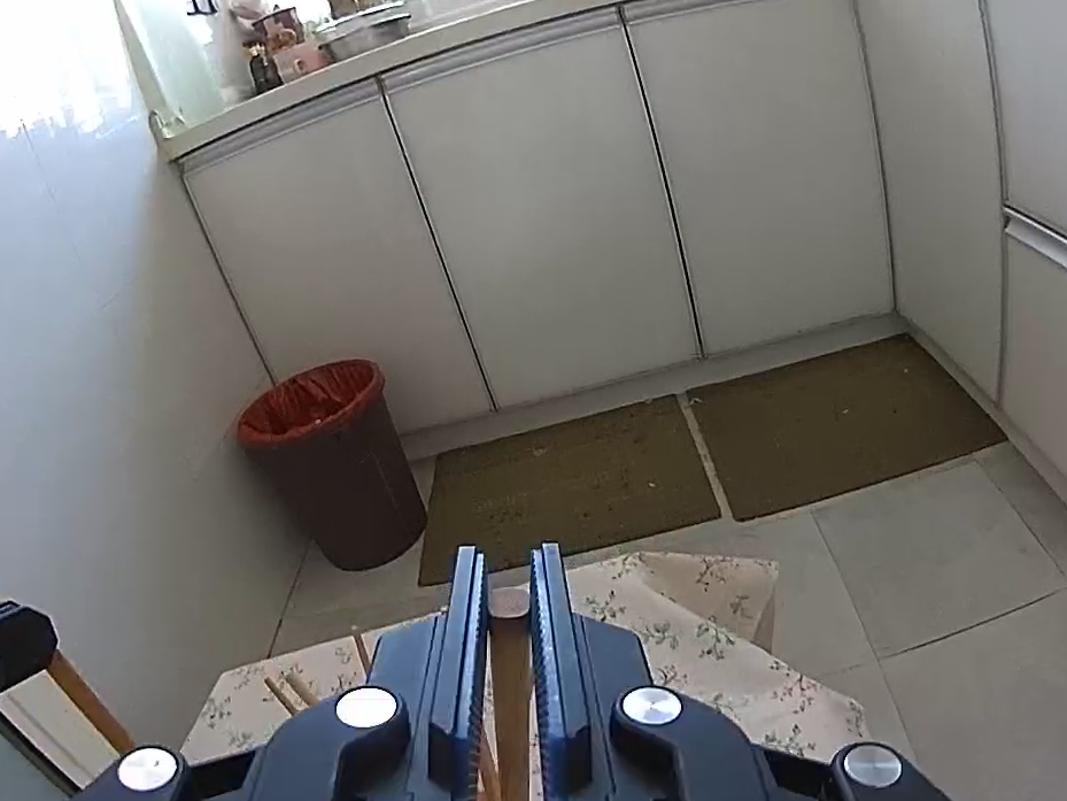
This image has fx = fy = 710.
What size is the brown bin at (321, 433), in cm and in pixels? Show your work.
Physical size ~ 36.7 cm
Edge pixels: (300, 374), (362, 569)
Apparent size = sqrt((362 - 300)**2 + (569 - 374)**2) = 205 px
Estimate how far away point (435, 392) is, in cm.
134.7
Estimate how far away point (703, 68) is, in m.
1.032
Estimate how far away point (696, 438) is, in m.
1.236
